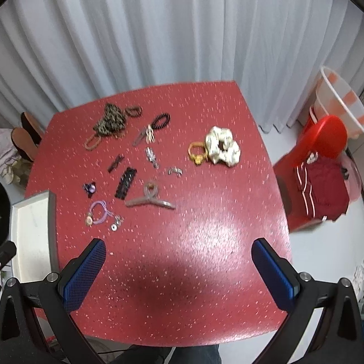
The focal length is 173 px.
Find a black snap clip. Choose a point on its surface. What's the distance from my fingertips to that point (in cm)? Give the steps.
Where the fingertips would meet: pixel (179, 238), depth ~ 12.9 cm
Black snap clip: pixel (126, 182), depth ~ 39.0 cm
Ahead = object depth - fingertip depth = 39.0 - 12.9 = 26.1 cm
Right of the fingertips ~ -12.2 cm
Down from the fingertips ~ -5.8 cm
Total distance = sqrt(ahead**2 + right**2 + down**2) = sqrt(26.1**2 + (-12.2)**2 + (-5.8)**2) = 29.4 cm
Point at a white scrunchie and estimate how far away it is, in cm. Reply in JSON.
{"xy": [221, 145], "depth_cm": 38.6}
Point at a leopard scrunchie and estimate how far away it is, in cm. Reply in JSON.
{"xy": [109, 121], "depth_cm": 43.6}
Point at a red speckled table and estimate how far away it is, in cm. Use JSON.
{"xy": [196, 265], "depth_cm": 31.8}
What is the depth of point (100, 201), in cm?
38.3
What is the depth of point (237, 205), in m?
0.356
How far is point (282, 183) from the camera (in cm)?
76.1
